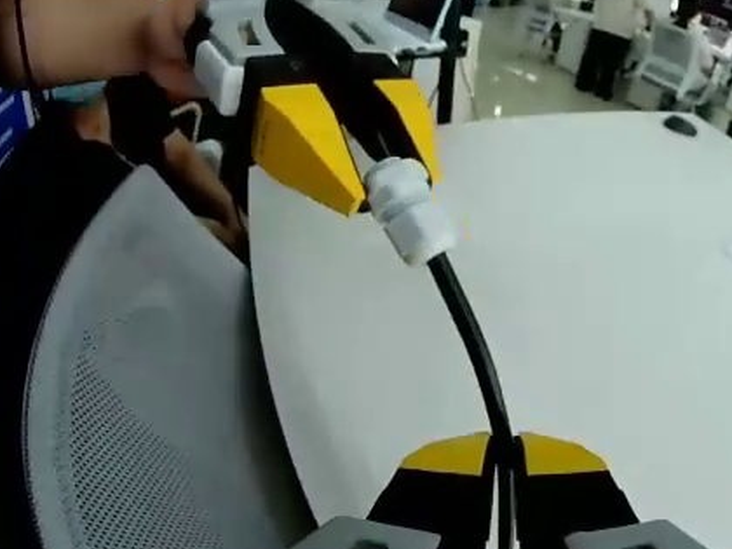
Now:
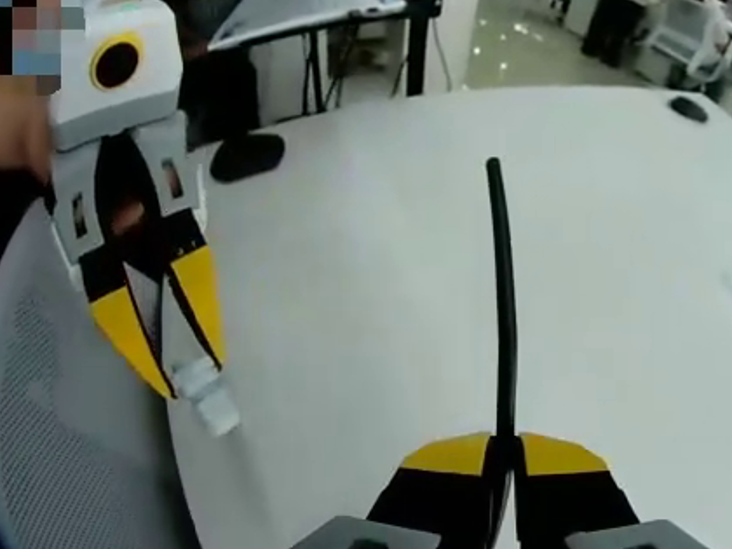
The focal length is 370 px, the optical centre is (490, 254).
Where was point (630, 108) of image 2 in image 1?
[626, 129]
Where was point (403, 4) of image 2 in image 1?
[444, 44]
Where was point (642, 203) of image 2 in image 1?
[648, 196]
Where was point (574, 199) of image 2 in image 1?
[594, 194]
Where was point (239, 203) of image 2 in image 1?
hidden
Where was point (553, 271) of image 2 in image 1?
[587, 242]
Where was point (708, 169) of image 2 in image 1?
[700, 171]
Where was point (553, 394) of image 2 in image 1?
[603, 323]
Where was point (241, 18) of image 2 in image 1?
hidden
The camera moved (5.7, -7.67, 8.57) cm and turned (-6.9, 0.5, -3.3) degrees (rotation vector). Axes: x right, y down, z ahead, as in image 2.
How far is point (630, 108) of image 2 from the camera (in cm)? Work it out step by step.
In image 1: (626, 129)
Lens distortion: too large to triangulate
Depth ≈ 64.6 cm
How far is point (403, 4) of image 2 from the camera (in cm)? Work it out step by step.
In image 1: (444, 44)
Lens distortion: too large to triangulate
Depth ≈ 40.0 cm
